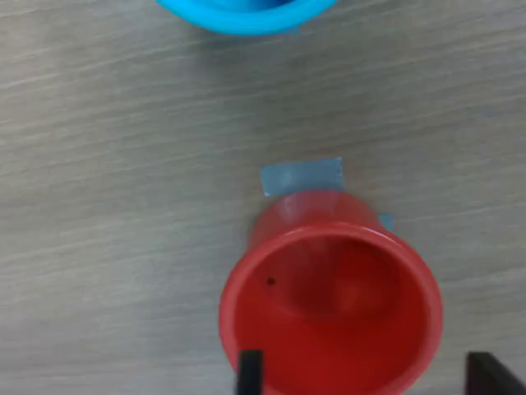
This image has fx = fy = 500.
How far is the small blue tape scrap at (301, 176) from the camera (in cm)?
26.8
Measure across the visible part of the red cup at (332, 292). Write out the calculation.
Actual span: about 8.8 cm
Opposite edges: (223, 292), (439, 292)
Span in pixels = 439 - 223 = 216 px
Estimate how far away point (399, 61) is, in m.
0.250
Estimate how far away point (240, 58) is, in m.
0.251
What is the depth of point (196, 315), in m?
0.301
